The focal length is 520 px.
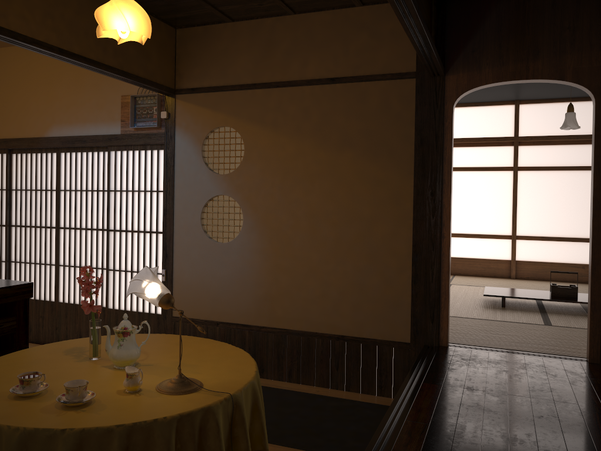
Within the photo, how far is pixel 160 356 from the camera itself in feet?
8.67

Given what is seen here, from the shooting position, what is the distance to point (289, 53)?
4295 mm

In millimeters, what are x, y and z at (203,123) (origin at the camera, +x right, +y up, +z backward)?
(-852, 770, -4588)

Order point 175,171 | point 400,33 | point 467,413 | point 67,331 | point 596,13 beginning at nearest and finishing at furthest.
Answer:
point 467,413 → point 596,13 → point 400,33 → point 175,171 → point 67,331

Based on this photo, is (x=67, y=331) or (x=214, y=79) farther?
(x=67, y=331)

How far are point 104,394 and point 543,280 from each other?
685 cm

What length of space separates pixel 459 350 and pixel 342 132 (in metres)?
1.86

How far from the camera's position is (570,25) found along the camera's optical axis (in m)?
3.55

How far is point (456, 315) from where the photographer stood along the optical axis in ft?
16.3

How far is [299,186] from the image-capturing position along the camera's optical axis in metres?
4.27

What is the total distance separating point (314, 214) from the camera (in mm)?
4225

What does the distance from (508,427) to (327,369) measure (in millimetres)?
1897

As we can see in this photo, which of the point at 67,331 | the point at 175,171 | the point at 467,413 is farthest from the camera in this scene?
the point at 67,331

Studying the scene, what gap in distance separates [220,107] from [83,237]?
3.71 m

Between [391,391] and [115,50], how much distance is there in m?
3.36

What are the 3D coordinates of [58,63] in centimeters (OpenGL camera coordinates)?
(-242, 146, -519)

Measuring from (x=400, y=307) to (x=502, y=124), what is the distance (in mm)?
8931

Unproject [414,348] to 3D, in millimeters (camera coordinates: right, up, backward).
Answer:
(858, -1043, -3931)

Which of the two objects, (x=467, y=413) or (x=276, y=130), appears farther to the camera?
(x=276, y=130)

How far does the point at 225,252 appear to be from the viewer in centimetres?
452

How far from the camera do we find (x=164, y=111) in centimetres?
470

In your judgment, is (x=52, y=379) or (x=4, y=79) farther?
(x=4, y=79)

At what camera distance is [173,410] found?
6.42 ft
